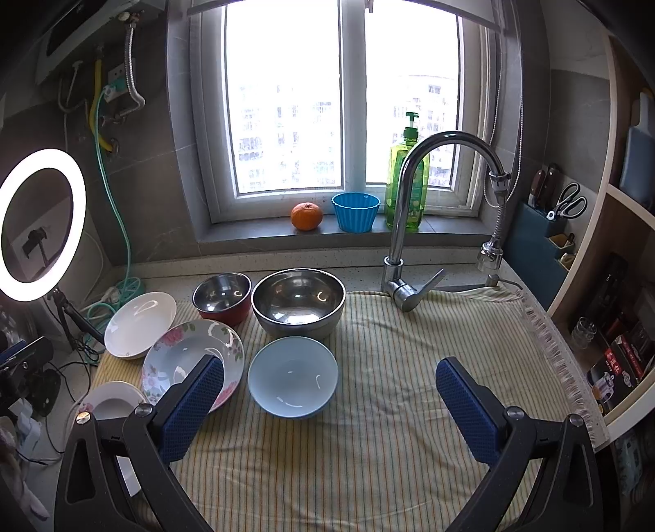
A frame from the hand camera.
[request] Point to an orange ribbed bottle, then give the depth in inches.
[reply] orange ribbed bottle not visible
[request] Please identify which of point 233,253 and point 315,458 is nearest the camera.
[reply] point 315,458
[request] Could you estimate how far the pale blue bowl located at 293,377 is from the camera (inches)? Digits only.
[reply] 12.2
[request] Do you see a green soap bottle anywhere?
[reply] yep
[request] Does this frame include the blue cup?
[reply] yep
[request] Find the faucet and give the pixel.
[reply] 398,228
